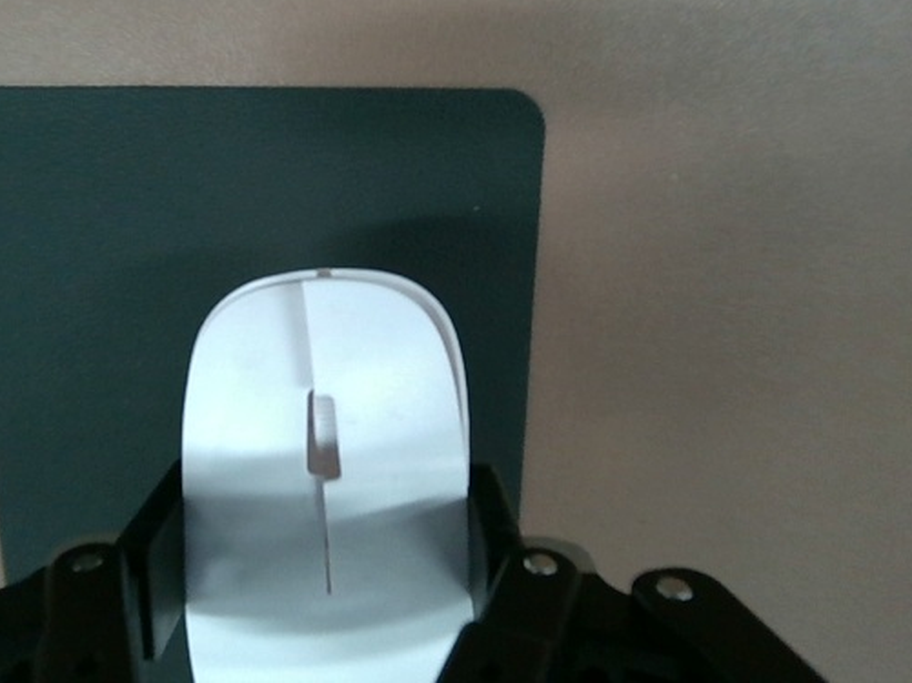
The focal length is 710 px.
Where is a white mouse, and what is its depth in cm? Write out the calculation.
Pixel: (324, 428)
Edges: (182, 480), (466, 473)
Apparent size = sqrt((466 - 182)**2 + (480 - 473)**2) = 284 px
Actual size ~ 5.5 cm
Distance from the camera = focal length * actual size / apparent size = 710 * 5.5 / 284 = 13.8 cm
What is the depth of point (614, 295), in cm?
20.8
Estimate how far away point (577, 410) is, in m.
0.216
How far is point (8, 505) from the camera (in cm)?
21.7
